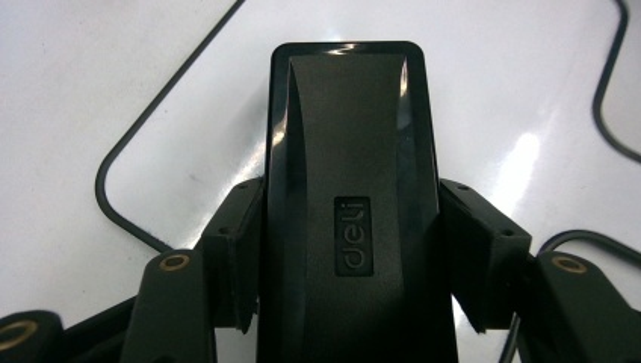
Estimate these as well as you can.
Prompt: Give the depth of point (617, 44) relative to the camera. Tell me briefly.
Response: Seen from the camera, point (617, 44) lies at a depth of 14.9 centimetres.

Prompt: How far does the camera sit from point (162, 262)? Tell me briefly.
Response: Point (162, 262) sits 6.4 centimetres from the camera.

Prompt: Q: distance between point (139, 52) and the black eraser at (351, 188)? Tell me briefly.
Response: Measured point to point, point (139, 52) and the black eraser at (351, 188) are 13.0 centimetres apart.

Prompt: Point (139, 52) further away than the black eraser at (351, 188)?
Response: Yes.

Prompt: Find which of point (58, 312) and point (287, 325) lies farther from the camera. Tell me briefly.
Response: Ranking point (58, 312) and point (287, 325) by depth, the farther comes out as point (58, 312).

Prompt: how about point (35, 251), is it farther than 8 centimetres from the camera
Response: Yes.

